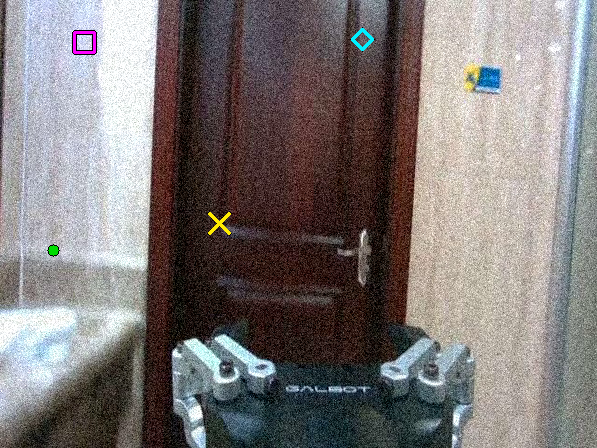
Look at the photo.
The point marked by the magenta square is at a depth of 95 cm.
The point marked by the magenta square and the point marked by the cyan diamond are 90 cm apart.
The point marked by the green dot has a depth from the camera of 93 cm.
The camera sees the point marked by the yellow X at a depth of 106 cm.
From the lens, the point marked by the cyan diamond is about 108 cm away.
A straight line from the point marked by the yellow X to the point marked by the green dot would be 49 cm long.
